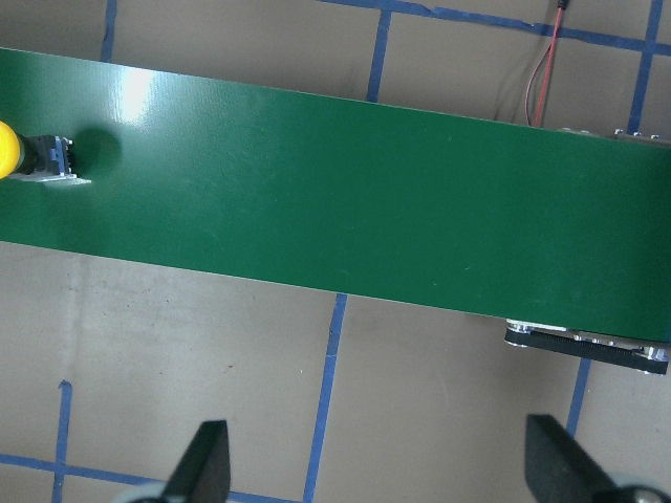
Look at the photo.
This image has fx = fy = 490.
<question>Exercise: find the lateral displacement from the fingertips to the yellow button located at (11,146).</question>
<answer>Best guess: 23.0 centimetres left.</answer>
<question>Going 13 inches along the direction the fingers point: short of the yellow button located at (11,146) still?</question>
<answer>No.</answer>
